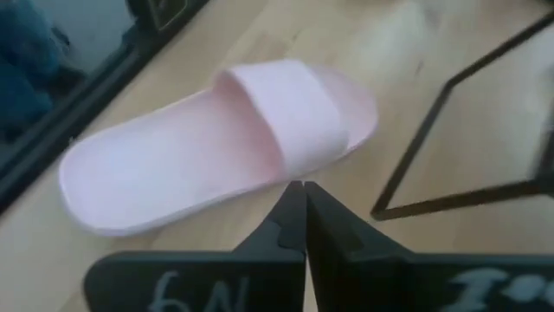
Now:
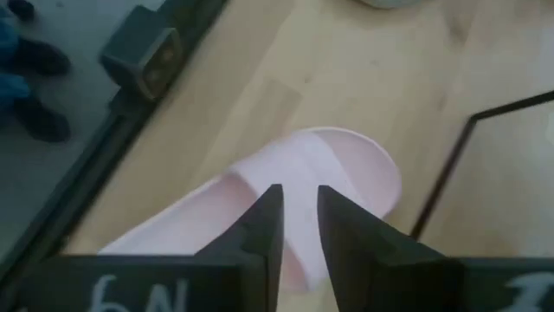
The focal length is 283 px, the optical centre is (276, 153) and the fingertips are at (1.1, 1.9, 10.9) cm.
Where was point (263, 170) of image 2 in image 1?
[259, 76]
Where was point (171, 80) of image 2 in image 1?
[182, 24]
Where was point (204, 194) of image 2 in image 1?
[196, 100]
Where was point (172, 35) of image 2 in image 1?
out of view
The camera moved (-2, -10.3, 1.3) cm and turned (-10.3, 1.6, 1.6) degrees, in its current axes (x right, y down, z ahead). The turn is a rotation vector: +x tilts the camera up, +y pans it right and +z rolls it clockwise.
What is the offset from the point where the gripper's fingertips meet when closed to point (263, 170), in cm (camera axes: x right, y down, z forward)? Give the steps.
Match in image 1: (259, 76)
Lens distortion: small
Corrected for the turn = (259, 76) rotated by (10.3, -1.6, -1.6) degrees = (247, 18)
Parallax in y = 18 − 170 = -152 px
Pixels from centre = 18 − 153 = -135 px
Depth = (focal length × move down − pixels from centre × move ahead) / parallax = (283 × (-10.3) − (-135) × 1.3) / (-152) = (-2914.9 − (-175.5)) / (-152) = -2739.4 / (-152) = 18.0 cm
Right of the camera = (x − centre x) × depth / focal length = (263 − 276) × 18.0 / 283 = -0.8 cm
Down from the camera = (y − centre y) × depth / focal length = (170 − 153) × 18.0 / 283 = 1.1 cm
From the fingertips = (right, down, depth) − fingertips = (-0.8, 1.1, 18.0) − (1.1, 1.9, 10.9) = (-1.9, -0.8, 7.1) cm
Between the fingers? no
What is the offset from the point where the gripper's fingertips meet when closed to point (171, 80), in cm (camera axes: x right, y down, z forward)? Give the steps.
Match in image 1: (182, 24)
Lens distortion: small
Corrected for the turn = (182, 24) rotated by (10.3, -1.6, -1.6) degrees = (158, -42)
Parallax in y = -42 − 80 = -122 px
Pixels from centre = -42 − 153 = -195 px
Depth = (focal length × move down − pixels from centre × move ahead) / parallax = (283 × (-10.3) − (-195) × 1.3) / (-122) = (-2914.9 − (-253.5)) / (-122) = -2661.4 / (-122) = 21.8 cm
Right of the camera = (x − centre x) × depth / focal length = (171 − 276) × 21.8 / 283 = -8.1 cm
Down from the camera = (y − centre y) × depth / focal length = (80 − 153) × 21.8 / 283 = -5.6 cm
From the fingertips = (right, down, depth) − fingertips = (-8.1, -5.6, 21.8) − (1.1, 1.9, 10.9) = (-9.2, -7.5, 10.9) cm
Between the fingers? no
